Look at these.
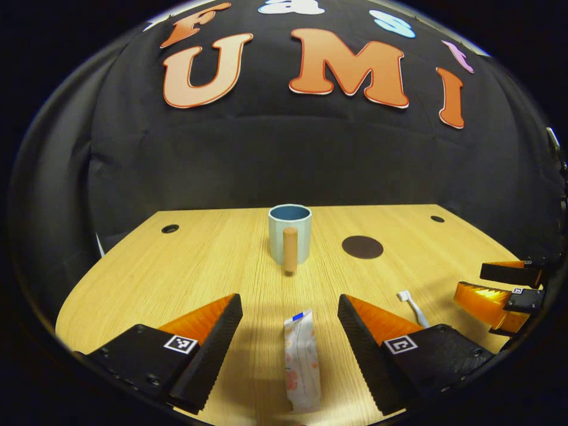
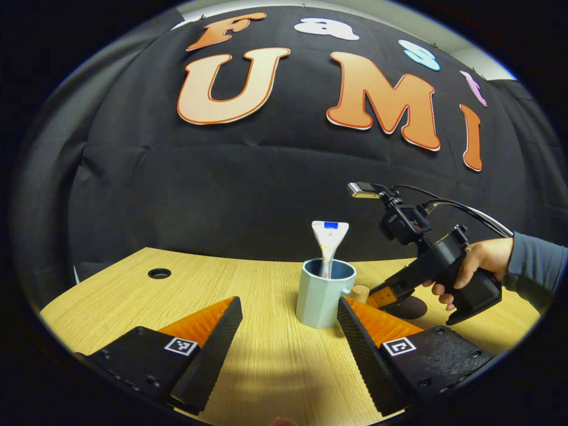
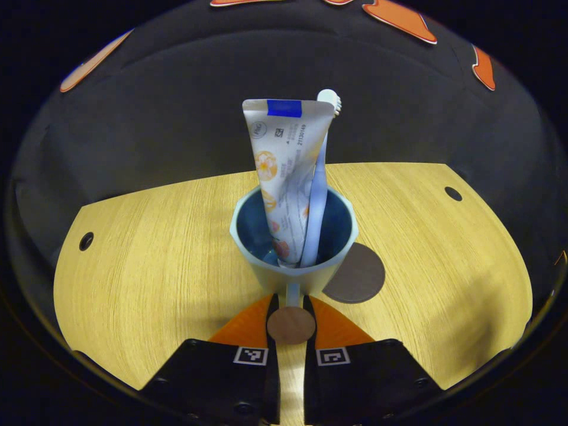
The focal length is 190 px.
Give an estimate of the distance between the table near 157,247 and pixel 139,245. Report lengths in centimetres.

4.0 centimetres

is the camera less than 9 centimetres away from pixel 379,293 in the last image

no

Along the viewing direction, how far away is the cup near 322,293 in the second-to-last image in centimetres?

23.4 centimetres

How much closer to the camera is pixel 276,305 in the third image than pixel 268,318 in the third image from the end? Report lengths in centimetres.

13.2 centimetres

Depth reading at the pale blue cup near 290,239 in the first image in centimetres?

29.6 centimetres

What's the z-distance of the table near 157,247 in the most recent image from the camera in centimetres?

21.9 centimetres

